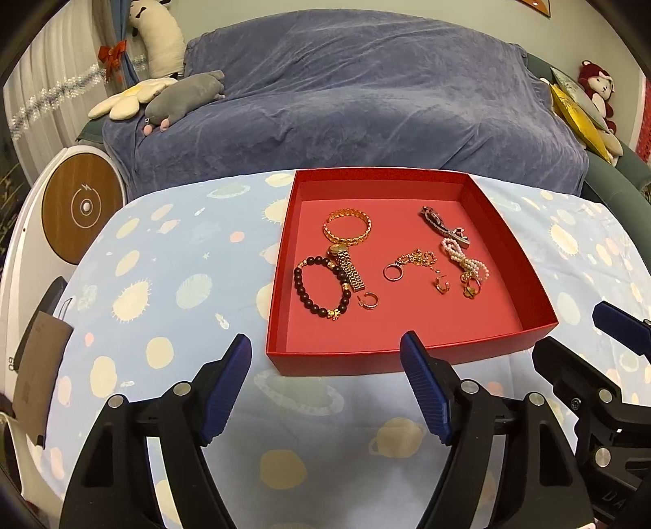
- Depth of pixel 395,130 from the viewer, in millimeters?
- 717 millimeters
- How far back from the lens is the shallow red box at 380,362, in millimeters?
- 170 millimeters
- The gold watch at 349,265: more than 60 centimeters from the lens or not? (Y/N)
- N
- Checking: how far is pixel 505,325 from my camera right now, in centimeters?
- 20.3 centimeters
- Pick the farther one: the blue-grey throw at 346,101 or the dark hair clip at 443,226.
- the blue-grey throw
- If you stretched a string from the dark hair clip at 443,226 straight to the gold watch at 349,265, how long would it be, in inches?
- 5.3 inches
